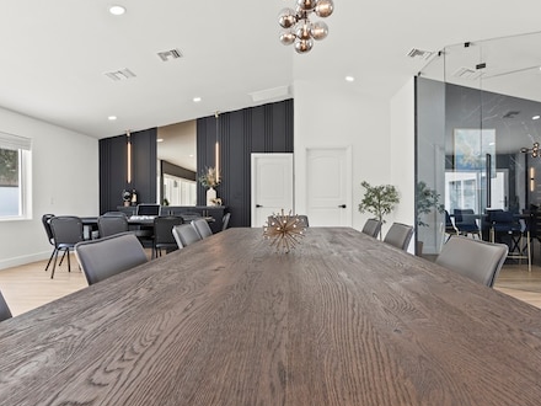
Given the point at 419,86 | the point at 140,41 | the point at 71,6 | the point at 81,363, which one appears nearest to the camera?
the point at 81,363

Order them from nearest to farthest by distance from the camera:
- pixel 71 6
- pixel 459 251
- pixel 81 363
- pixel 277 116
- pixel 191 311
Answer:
pixel 81 363 < pixel 191 311 < pixel 459 251 < pixel 71 6 < pixel 277 116

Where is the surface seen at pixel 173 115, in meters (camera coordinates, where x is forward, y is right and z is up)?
(7.58, -1.90, 1.74)

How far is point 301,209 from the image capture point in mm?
6671

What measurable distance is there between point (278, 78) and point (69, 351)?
6.27 m

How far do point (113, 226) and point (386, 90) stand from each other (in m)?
4.81

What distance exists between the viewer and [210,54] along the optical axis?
16.5 feet

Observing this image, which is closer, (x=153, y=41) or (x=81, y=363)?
(x=81, y=363)

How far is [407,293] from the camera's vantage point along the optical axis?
3.19 feet

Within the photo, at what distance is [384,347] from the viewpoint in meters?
0.60

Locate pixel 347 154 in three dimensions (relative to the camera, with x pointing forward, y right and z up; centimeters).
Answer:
(667, 140, 87)

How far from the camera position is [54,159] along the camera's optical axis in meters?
6.87

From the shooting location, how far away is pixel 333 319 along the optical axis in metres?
0.76

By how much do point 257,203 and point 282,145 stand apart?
133 cm

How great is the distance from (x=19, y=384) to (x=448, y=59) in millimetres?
5308

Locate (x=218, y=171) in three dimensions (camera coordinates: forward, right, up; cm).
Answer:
(796, -108, 66)

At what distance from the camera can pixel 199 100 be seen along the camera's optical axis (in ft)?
22.7

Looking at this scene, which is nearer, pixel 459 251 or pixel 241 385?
pixel 241 385

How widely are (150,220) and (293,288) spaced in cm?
521

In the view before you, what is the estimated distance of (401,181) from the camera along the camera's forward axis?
611 cm

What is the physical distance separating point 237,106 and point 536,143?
17.5 ft

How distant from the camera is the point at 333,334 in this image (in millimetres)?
672
